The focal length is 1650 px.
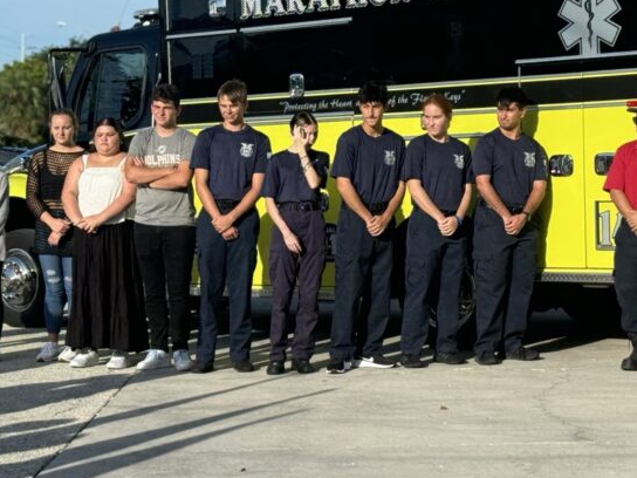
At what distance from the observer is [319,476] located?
7.55m

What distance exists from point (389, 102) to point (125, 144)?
2516 millimetres

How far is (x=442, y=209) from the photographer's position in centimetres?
1129

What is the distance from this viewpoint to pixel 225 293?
12482 mm

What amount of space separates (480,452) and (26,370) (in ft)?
14.2

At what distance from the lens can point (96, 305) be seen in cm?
1155

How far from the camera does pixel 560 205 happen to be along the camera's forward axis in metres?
11.4

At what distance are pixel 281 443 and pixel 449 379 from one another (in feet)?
8.56

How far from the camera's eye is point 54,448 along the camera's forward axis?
8292 millimetres

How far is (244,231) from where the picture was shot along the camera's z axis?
36.6ft

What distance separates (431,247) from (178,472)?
4.09 meters

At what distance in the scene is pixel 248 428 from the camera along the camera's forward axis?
349 inches

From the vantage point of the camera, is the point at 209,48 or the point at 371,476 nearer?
the point at 371,476

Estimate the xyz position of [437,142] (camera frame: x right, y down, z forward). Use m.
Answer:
(0.81, -0.65, 11.27)

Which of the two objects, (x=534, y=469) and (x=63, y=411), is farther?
(x=63, y=411)

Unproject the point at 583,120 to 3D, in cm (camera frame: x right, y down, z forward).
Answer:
(178, -80, 1122)

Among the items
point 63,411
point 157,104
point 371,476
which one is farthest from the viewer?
point 157,104

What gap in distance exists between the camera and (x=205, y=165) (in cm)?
1117

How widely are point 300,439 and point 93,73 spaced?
20.4 feet

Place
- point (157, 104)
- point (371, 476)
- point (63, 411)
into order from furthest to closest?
1. point (157, 104)
2. point (63, 411)
3. point (371, 476)

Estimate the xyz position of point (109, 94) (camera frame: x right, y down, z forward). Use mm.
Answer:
(-1749, -1211, 13788)

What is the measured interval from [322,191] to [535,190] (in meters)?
1.66
